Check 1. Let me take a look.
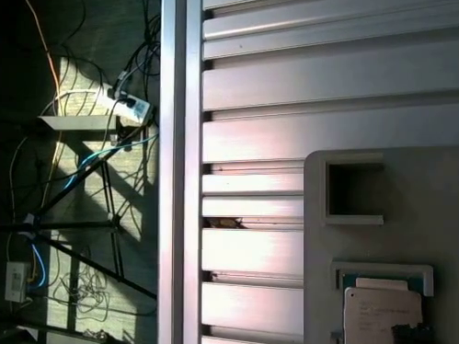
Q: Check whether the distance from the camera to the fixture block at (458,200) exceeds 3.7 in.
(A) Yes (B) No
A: (A)
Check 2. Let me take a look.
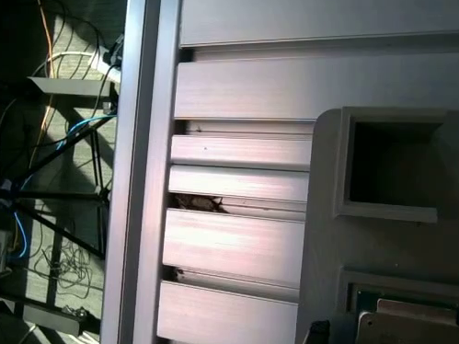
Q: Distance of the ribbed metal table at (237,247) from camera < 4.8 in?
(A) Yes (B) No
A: (B)
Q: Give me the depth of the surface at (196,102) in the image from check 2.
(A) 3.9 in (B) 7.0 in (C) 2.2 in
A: (B)
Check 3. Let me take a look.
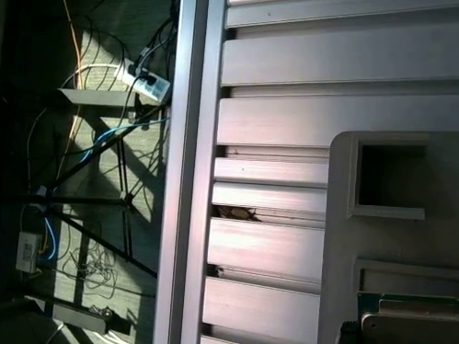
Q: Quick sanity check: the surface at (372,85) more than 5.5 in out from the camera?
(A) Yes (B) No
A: (A)
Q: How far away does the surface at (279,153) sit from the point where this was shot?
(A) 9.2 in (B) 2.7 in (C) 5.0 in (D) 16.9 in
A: (A)
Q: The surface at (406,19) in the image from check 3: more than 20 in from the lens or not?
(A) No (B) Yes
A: (A)
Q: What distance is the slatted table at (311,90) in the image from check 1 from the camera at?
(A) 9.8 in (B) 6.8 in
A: (A)
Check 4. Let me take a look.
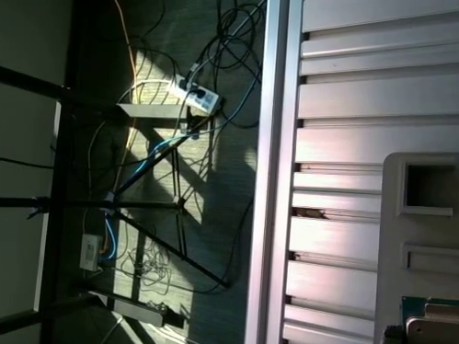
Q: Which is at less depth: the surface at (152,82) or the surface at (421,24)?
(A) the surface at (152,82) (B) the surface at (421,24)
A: (B)
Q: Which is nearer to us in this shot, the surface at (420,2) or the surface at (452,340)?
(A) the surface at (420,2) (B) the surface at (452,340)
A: (B)
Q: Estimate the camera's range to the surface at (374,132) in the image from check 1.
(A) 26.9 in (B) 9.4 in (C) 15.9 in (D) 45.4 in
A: (B)
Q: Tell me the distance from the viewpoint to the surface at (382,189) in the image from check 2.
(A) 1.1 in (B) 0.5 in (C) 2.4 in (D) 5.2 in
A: (D)
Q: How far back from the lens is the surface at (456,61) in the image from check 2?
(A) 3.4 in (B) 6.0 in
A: (B)
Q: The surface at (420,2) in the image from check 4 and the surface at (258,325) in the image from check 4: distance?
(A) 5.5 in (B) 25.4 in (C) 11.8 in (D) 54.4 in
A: (C)
